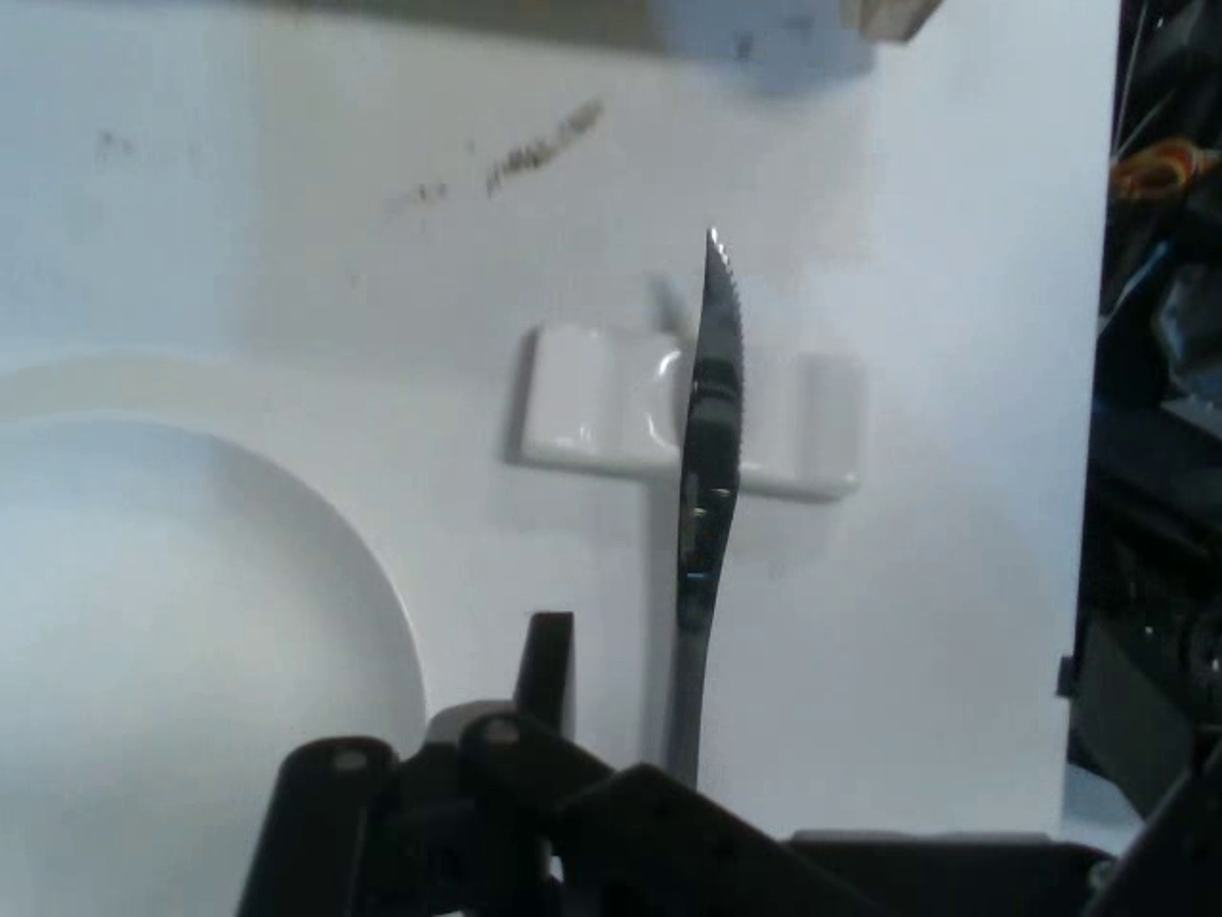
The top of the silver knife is 27 millimetres above the table.
